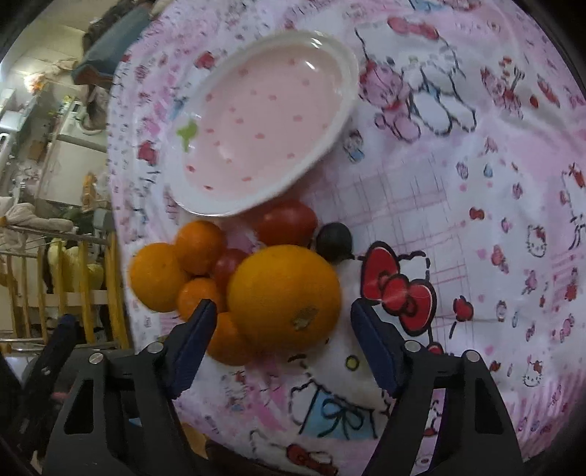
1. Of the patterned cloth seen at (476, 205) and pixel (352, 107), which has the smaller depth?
patterned cloth seen at (476, 205)
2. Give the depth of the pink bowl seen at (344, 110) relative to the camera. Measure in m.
0.116
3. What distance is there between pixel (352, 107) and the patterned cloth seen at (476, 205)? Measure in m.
0.089
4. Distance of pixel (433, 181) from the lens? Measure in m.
0.103
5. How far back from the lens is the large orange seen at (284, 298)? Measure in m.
0.100
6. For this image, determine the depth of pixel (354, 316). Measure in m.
0.102
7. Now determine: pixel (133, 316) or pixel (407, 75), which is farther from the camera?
pixel (133, 316)
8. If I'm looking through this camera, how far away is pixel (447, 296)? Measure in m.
0.088
